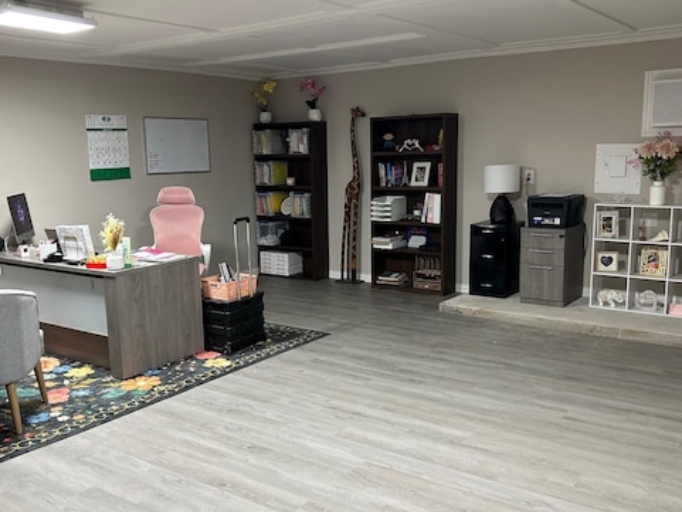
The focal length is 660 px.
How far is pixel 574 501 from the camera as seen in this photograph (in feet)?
9.27

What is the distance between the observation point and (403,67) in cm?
702

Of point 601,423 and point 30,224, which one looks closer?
point 601,423

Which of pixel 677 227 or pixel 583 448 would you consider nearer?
pixel 583 448

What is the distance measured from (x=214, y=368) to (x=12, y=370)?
1437 mm

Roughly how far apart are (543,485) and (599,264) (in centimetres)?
335

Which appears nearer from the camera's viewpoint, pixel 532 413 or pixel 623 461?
pixel 623 461

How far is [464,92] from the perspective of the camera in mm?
6702

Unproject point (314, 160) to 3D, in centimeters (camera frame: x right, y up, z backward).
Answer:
(-31, 108, -754)

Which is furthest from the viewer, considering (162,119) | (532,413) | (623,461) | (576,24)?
(162,119)

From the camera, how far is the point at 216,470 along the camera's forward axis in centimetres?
314

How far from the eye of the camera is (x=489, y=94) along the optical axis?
21.5ft

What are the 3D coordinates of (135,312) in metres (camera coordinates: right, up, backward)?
(-1.38, -0.38, -4.43)

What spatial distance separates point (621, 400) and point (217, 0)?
3.37 meters

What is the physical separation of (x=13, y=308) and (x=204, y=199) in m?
4.12

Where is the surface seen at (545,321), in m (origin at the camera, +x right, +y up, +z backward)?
(1.70, -0.54, -5.56)

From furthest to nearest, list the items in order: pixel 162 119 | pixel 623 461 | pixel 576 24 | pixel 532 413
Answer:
pixel 162 119 > pixel 576 24 > pixel 532 413 > pixel 623 461

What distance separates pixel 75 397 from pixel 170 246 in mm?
2145

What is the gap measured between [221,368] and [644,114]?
163 inches

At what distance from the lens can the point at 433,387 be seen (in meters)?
4.21

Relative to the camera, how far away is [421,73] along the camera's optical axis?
6.91 m

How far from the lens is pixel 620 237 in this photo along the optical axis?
5868 millimetres

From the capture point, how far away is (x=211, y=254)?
7.63 metres
